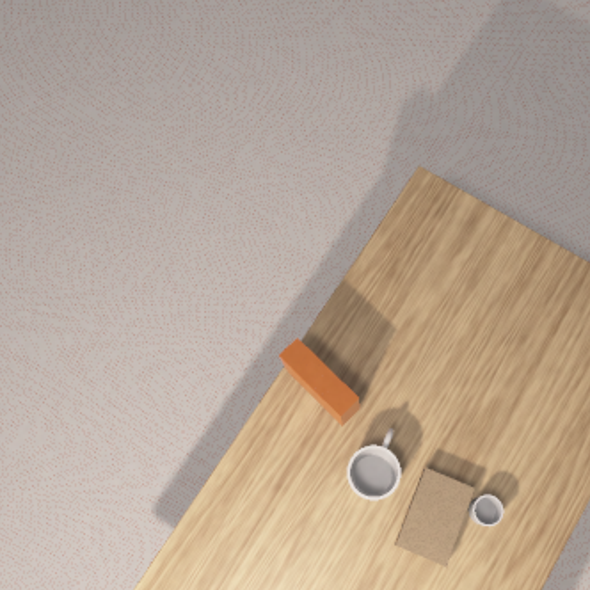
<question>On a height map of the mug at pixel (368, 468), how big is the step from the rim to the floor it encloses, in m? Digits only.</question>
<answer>0.07</answer>
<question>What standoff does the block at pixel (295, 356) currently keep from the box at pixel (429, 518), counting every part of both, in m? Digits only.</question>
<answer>0.14</answer>
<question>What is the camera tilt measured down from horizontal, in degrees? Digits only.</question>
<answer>72</answer>
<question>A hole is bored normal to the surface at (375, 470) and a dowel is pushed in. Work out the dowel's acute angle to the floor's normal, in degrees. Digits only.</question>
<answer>1</answer>
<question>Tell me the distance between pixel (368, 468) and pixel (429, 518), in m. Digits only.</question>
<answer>0.13</answer>
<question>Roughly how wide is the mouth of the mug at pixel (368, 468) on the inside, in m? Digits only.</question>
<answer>0.07</answer>
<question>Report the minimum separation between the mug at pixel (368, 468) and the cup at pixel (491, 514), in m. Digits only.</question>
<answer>0.12</answer>
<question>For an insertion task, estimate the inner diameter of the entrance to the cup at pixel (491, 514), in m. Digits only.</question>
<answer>0.04</answer>
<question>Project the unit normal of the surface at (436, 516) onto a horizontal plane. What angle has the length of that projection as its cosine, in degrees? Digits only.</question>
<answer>90</answer>
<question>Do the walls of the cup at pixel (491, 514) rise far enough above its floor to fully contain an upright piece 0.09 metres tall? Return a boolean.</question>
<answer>false</answer>
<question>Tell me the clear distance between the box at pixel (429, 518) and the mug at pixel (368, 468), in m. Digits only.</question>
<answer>0.03</answer>
